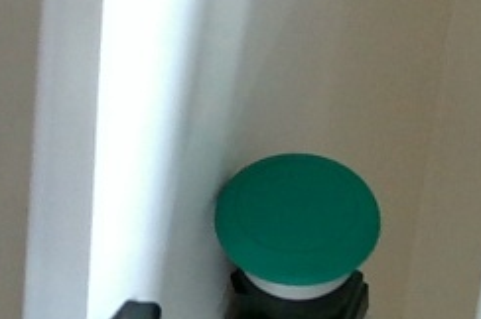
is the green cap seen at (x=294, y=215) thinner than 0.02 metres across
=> no
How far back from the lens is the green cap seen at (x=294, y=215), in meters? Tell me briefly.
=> Depth: 0.190 metres.
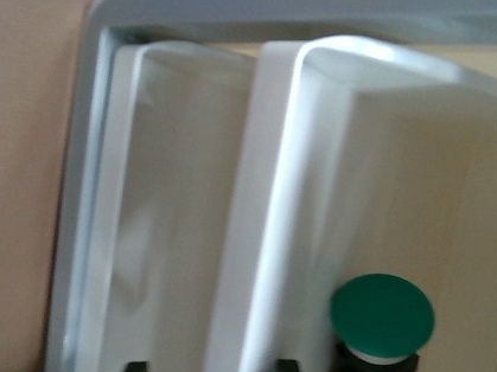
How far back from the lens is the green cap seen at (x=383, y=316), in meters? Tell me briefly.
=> Depth: 0.172 metres.
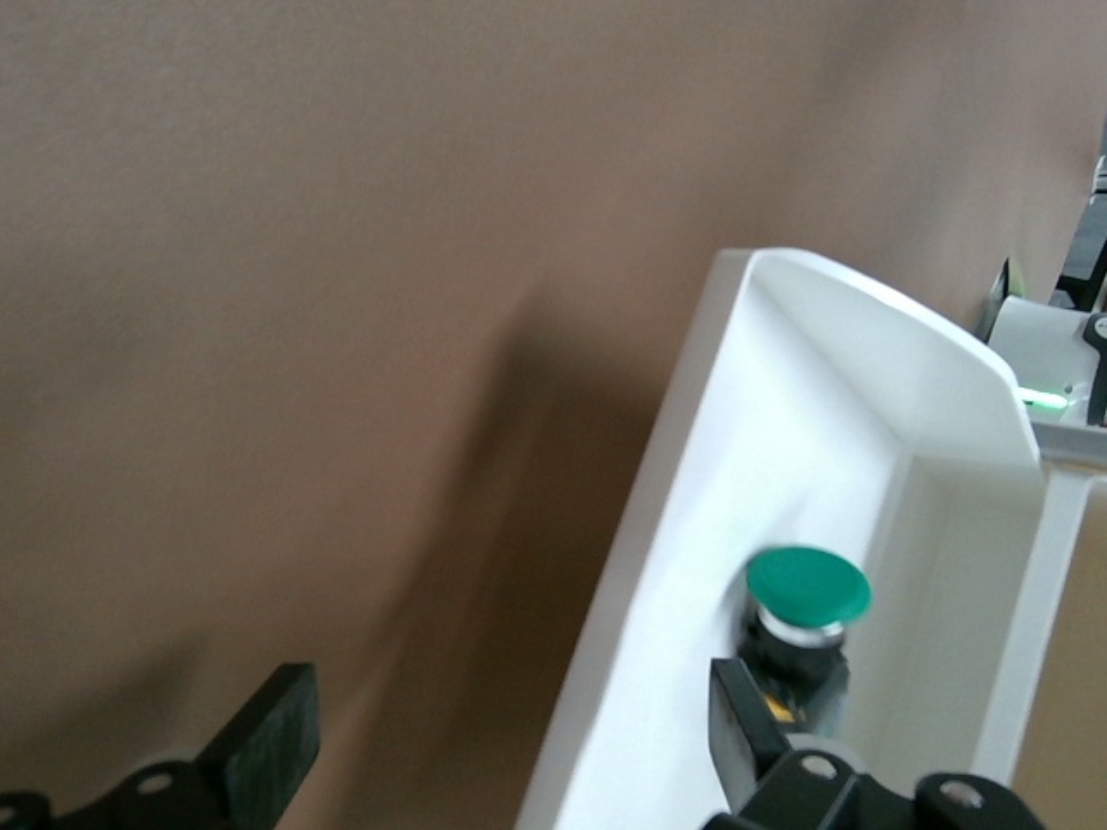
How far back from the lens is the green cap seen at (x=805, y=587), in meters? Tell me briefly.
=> Depth: 0.221 metres.
